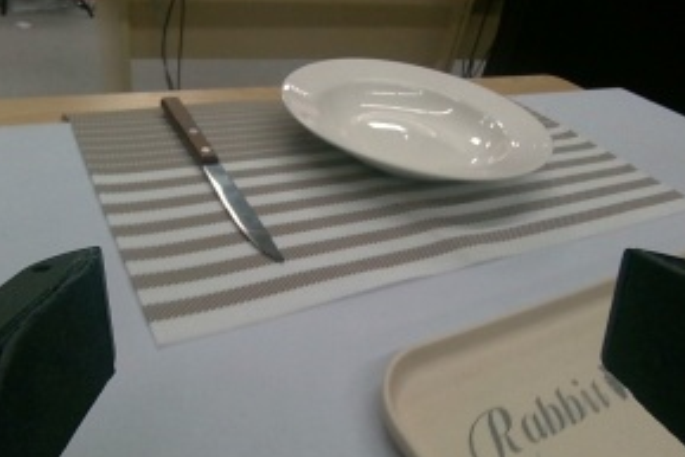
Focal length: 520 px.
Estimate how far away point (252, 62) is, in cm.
159.6
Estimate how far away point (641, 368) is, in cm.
8.7
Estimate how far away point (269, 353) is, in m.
0.23
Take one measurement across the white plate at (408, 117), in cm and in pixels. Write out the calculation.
Actual span ≈ 20.6 cm
Edges: (282, 88), (549, 155)
Span in the image = √((549 - 282)² + (155 - 88)²) = 275 px
